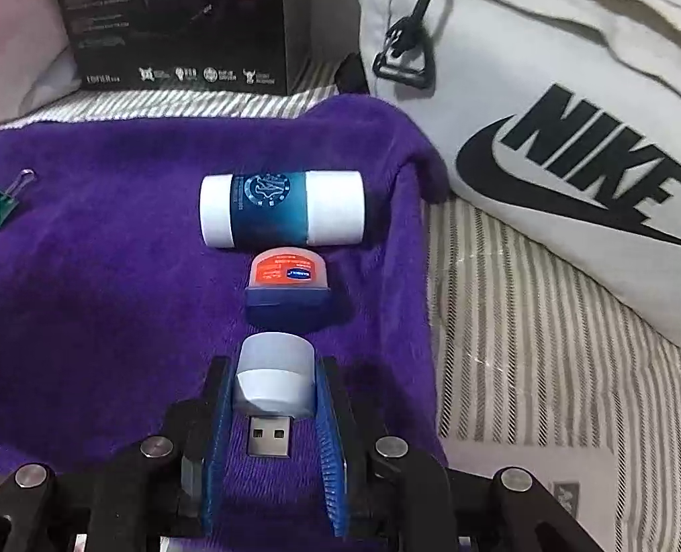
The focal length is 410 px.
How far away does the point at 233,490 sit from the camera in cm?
13.3

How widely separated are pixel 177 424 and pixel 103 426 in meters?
0.090

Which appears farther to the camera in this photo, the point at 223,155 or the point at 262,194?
the point at 223,155

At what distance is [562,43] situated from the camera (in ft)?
0.491

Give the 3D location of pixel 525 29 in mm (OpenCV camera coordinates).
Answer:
(92, -113, 156)

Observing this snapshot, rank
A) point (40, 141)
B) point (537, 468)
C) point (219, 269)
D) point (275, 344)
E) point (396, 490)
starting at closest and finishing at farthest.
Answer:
point (396, 490)
point (275, 344)
point (537, 468)
point (219, 269)
point (40, 141)

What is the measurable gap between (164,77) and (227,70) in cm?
6.1

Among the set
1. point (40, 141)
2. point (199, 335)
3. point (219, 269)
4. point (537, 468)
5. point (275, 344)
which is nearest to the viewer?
point (275, 344)

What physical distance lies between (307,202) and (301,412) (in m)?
0.102

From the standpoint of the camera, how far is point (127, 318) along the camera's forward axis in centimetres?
17.3

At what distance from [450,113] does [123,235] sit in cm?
18.8

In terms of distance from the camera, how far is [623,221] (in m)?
0.167

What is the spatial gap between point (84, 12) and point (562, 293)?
0.414 m

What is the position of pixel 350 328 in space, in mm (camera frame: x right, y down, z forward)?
(4, 23, 178)

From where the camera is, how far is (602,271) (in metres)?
0.194

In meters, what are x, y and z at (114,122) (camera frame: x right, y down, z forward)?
(-0.140, -0.098, 0.219)

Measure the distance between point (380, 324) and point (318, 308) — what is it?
29 mm

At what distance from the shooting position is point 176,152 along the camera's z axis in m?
0.226

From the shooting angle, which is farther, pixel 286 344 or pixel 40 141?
pixel 40 141

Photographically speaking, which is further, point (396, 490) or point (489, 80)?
point (489, 80)

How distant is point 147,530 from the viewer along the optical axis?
52mm

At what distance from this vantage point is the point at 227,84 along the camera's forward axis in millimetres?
307

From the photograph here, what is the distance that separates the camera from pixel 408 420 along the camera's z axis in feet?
0.415
